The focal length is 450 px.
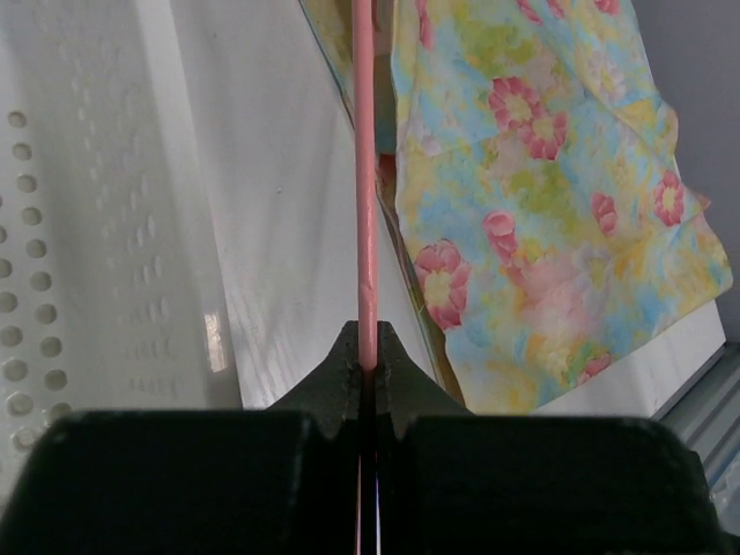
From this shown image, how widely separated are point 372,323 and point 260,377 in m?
0.111

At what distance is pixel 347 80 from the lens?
0.242 metres

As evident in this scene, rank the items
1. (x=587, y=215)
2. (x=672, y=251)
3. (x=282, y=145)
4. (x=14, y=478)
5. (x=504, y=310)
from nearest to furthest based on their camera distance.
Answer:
(x=14, y=478) < (x=282, y=145) < (x=504, y=310) < (x=587, y=215) < (x=672, y=251)

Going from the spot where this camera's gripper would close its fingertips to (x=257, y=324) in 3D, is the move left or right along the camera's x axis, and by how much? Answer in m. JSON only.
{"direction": "left", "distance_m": 0.049}

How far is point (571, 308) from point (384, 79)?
184 mm

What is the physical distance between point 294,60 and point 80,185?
12.2cm

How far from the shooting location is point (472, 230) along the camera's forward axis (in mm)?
263

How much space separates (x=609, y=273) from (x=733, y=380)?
0.261 meters

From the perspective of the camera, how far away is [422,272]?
0.796ft

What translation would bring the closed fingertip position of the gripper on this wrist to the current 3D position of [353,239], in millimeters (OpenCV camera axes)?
(-7, -33, 85)

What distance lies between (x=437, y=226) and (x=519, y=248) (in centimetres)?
6.1

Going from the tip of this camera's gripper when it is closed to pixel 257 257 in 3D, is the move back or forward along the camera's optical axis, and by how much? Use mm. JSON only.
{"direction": "forward", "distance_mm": 57}

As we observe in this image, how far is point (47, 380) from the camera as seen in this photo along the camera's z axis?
0.508 ft

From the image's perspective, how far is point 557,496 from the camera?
1.14 inches

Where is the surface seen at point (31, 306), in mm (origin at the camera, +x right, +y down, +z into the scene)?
(-118, 14, 155)

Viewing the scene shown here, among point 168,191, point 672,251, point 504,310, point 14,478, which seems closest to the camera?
point 168,191

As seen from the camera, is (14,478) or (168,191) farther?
(14,478)

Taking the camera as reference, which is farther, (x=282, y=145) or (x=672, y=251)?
(x=672, y=251)

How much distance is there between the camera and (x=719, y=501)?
39.1 centimetres

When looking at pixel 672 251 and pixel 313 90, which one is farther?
pixel 672 251

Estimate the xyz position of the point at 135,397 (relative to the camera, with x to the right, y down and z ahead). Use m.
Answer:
(-0.085, 0.047, 0.161)

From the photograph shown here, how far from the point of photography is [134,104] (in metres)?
0.121

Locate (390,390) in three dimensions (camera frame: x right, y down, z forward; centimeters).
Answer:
(0.4, 2.4, 8.8)

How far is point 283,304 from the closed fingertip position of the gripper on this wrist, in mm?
71

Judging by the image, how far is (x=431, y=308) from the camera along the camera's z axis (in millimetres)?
242

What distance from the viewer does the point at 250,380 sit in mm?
196

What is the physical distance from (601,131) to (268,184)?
0.814ft
